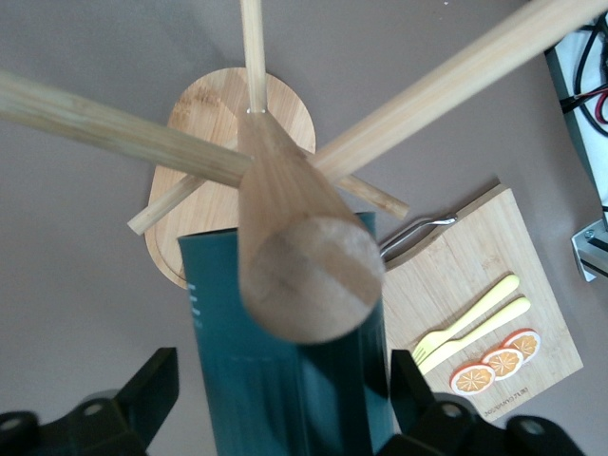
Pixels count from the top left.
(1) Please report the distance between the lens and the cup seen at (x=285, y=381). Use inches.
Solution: 4.0 in
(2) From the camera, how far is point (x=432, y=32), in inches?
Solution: 12.7 in
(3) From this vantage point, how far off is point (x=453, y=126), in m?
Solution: 0.359 m
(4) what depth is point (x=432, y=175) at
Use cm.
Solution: 37.5 cm
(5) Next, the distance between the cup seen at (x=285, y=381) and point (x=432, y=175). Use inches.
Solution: 12.6 in
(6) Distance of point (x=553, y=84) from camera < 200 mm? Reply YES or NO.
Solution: NO
